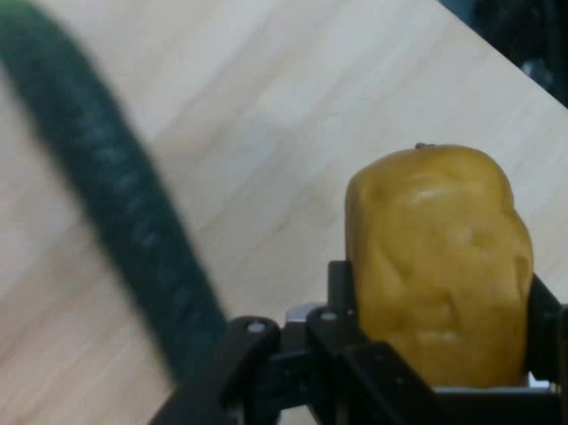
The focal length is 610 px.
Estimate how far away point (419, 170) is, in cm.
16.1
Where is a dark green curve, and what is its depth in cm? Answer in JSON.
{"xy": [113, 202], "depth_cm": 27.1}
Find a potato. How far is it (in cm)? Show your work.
Pixel: (439, 258)
Edges: (353, 266), (532, 266)
Apparent size = 532 - 353 = 179 px
Physical size ~ 4.5 cm
Depth = focal length * physical size / apparent size = 610 * 4.5 / 179 = 15.3 cm
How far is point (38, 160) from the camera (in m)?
0.302
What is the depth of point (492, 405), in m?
0.111
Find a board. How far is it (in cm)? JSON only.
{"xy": [275, 90], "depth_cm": 31.3}
